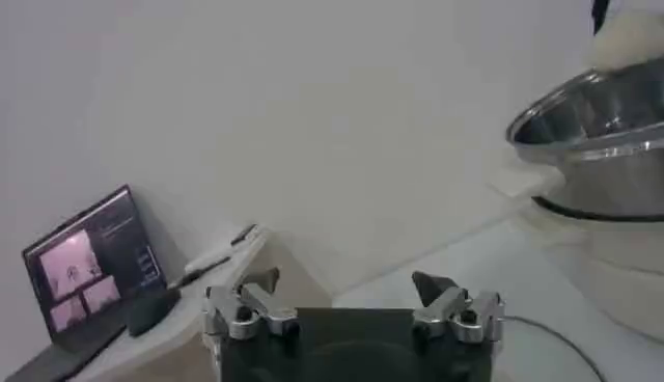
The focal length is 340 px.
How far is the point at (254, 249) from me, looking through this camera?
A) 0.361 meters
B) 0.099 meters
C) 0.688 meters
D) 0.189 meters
C

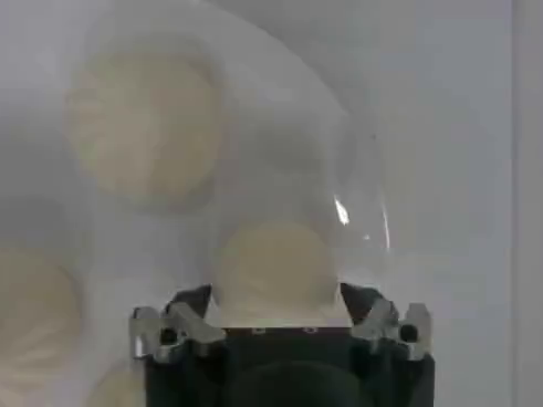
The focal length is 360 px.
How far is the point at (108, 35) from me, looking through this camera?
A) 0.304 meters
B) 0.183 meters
B

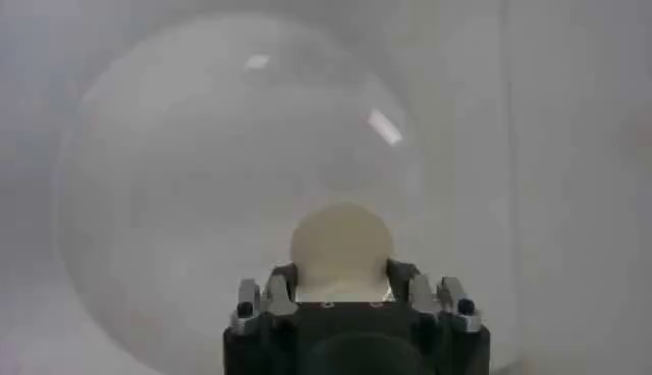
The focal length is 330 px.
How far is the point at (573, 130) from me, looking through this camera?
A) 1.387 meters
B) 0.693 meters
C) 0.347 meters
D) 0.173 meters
C

